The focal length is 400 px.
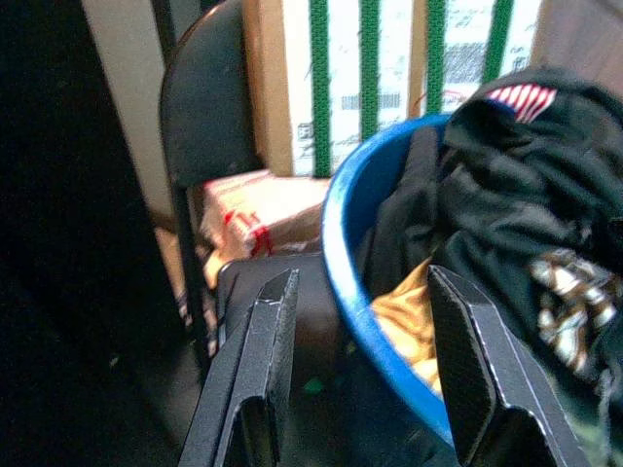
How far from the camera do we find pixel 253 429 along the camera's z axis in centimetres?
7.2

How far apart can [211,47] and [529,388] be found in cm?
38.6

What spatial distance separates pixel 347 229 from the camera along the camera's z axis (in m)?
0.238

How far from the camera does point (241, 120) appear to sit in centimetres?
39.7

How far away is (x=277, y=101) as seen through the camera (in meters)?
0.318

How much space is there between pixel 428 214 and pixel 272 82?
0.158 meters

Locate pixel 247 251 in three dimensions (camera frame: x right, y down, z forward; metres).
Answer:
(-0.149, 0.048, 0.883)

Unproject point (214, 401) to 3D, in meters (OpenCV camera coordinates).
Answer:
(-0.018, 0.030, 0.070)

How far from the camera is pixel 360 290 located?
205 mm

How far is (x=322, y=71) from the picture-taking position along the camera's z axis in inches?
12.43

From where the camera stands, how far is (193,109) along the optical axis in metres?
0.389

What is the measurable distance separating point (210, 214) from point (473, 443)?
0.923m

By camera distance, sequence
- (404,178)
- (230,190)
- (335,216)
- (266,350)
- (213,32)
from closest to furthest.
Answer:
(266,350) < (335,216) < (404,178) < (213,32) < (230,190)

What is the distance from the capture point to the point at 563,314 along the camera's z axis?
0.228 m

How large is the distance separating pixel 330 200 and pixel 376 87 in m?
0.131

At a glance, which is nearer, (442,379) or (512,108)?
(442,379)

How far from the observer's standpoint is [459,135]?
0.282 metres

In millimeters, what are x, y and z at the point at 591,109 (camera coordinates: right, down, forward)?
(195, -85, 281)

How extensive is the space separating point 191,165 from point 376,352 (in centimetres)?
29.9

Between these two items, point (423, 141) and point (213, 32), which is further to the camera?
point (213, 32)

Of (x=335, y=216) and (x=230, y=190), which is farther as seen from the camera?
(x=230, y=190)

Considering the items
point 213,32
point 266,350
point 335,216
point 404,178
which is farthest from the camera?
point 213,32

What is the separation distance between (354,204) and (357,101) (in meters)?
0.103
